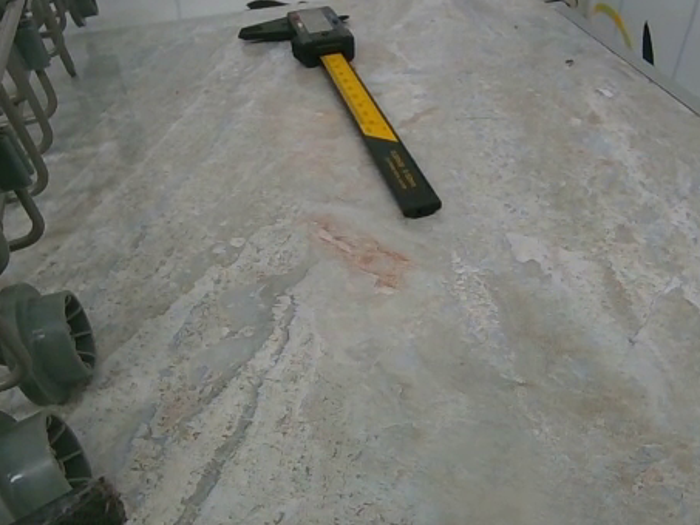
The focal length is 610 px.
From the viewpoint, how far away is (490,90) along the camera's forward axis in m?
0.326

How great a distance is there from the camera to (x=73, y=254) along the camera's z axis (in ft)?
0.807

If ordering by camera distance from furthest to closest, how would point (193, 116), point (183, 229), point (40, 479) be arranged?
point (193, 116), point (183, 229), point (40, 479)

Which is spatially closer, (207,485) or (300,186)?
(207,485)

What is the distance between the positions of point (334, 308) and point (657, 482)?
112 millimetres

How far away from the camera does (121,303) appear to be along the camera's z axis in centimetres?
22.0

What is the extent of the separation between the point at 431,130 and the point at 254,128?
89 millimetres

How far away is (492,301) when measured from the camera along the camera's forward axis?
0.203m

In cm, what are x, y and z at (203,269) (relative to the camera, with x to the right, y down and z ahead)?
(-5.4, 0.3, 23.1)

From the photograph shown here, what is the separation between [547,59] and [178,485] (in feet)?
1.000

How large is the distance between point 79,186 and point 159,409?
0.145 m

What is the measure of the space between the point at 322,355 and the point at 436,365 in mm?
36

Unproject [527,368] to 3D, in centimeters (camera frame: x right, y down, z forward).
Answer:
(5.4, 3.2, 18.0)

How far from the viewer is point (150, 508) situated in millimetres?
158

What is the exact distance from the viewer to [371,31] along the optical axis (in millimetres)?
405

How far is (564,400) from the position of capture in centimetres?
16.9

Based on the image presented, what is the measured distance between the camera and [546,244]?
0.223m

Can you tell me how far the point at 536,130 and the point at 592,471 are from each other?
7.20 inches

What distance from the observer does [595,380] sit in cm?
17.4

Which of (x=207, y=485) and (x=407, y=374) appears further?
(x=407, y=374)

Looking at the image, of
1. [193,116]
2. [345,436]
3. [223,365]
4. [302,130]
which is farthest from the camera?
[193,116]

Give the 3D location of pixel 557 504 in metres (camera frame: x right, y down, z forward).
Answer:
(0.052, 0.061, 0.146)
